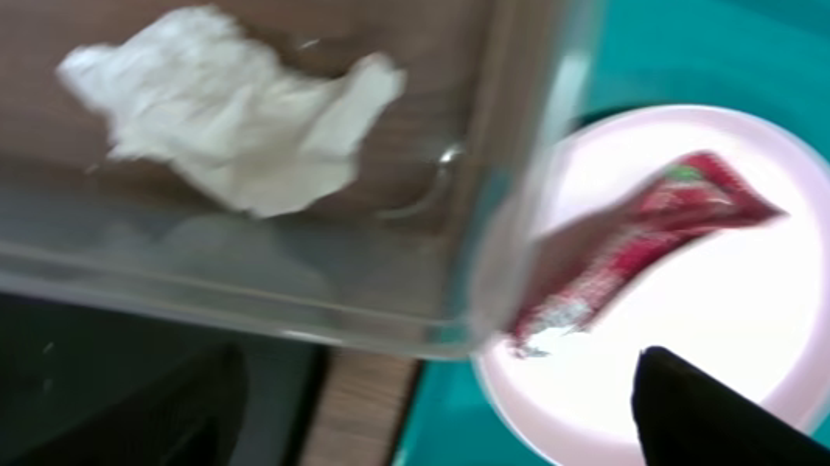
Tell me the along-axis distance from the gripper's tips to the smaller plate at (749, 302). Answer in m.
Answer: about 0.133 m
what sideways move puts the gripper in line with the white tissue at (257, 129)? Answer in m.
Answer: 0.072 m to the left
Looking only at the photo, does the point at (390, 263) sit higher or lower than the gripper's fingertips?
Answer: higher
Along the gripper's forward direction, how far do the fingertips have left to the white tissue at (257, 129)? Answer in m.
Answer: about 0.116 m
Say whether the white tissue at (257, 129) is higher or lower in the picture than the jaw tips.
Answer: higher
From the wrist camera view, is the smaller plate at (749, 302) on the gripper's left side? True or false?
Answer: false
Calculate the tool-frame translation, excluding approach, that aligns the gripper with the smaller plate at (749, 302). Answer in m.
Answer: 0.156 m to the right, then 0.091 m down
